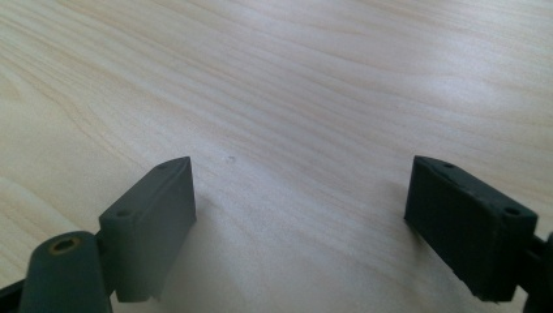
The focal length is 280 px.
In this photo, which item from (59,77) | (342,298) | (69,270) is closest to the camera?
(69,270)

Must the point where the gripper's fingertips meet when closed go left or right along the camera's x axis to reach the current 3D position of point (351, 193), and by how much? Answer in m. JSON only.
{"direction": "right", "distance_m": 0.020}

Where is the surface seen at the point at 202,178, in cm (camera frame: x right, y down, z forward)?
(-2.8, 0.8, 11.0)

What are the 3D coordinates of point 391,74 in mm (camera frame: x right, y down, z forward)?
(57, -39, 137)

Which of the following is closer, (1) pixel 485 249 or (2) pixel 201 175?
(1) pixel 485 249

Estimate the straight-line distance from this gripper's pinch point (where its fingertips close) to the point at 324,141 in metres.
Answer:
0.019

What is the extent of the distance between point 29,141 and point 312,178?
0.120 metres

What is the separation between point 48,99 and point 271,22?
0.116 m

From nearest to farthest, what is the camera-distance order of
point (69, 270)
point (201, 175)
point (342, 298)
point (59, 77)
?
1. point (69, 270)
2. point (342, 298)
3. point (201, 175)
4. point (59, 77)

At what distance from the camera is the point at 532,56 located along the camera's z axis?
5.60 inches

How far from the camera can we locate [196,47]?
146mm

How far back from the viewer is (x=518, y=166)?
0.113 meters

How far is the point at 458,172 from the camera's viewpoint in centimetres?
7.8

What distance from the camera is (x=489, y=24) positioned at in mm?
155

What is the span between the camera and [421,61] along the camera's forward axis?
0.461 feet

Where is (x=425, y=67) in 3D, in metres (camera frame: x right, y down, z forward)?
(0.074, -0.044, 0.139)

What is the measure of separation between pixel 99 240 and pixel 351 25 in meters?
0.153

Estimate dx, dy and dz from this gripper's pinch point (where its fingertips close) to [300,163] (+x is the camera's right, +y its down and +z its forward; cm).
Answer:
(0.1, -0.5, 0.1)

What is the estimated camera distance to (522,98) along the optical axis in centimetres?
12.9

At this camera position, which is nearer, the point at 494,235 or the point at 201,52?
the point at 494,235

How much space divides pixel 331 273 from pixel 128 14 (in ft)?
0.559

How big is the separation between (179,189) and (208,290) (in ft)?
0.122

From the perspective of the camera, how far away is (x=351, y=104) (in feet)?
0.418

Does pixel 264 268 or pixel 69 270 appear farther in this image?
pixel 264 268

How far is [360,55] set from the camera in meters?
0.143

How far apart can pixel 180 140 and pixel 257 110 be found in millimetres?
36

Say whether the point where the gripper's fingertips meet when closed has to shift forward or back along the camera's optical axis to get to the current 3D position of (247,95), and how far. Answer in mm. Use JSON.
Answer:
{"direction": "forward", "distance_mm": 18}
